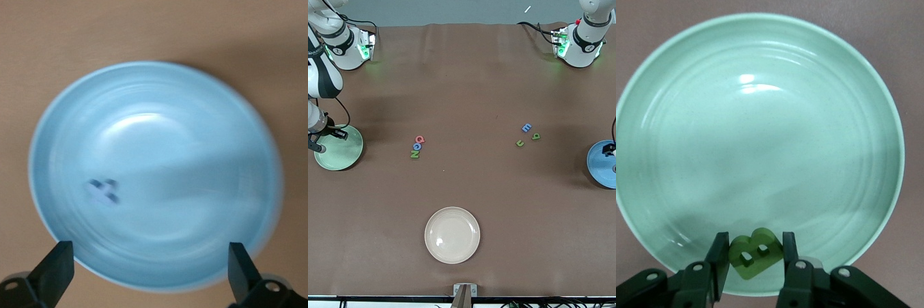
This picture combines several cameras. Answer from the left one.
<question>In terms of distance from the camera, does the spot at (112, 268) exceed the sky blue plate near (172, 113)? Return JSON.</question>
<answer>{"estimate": true}</answer>
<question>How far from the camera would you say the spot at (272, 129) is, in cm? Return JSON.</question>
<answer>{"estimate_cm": 20.6}</answer>
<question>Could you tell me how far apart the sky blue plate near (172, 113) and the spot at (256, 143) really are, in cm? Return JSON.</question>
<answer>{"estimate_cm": 6.8}</answer>
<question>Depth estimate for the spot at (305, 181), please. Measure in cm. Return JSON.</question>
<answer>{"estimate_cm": 21.4}</answer>
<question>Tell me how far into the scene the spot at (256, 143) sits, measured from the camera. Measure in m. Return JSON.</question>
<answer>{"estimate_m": 0.191}</answer>
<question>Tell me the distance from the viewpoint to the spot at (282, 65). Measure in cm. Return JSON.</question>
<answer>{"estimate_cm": 19.1}</answer>
